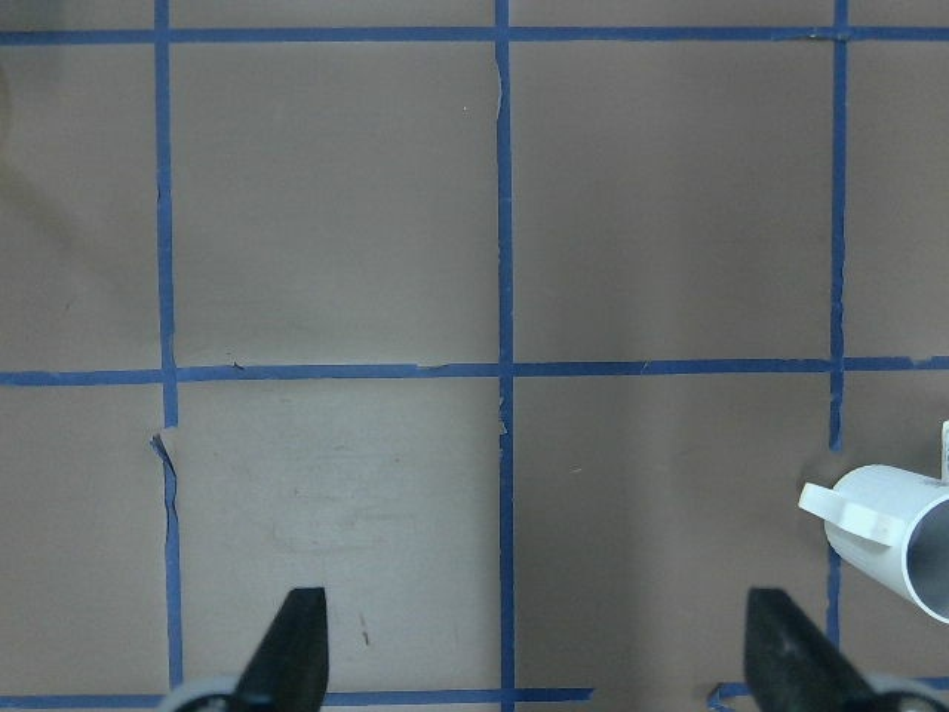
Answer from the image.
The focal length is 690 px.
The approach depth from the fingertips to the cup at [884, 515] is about 24.9 centimetres.
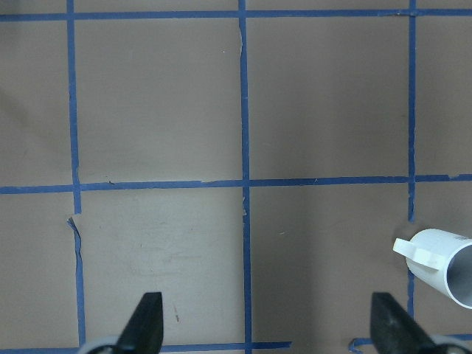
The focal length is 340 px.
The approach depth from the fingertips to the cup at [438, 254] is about 24.8 centimetres.
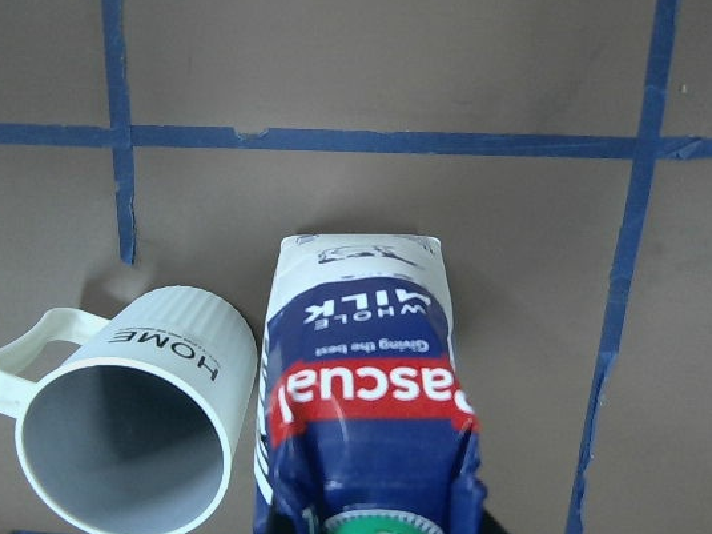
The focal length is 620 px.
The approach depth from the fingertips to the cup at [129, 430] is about 14.1 centimetres.
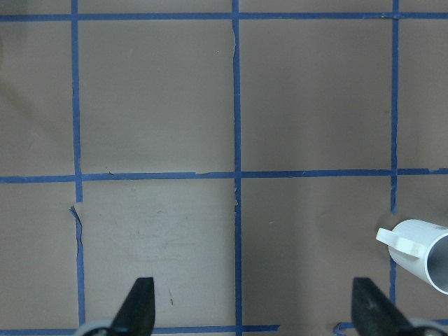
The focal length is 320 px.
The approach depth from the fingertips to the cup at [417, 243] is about 25.0 centimetres.
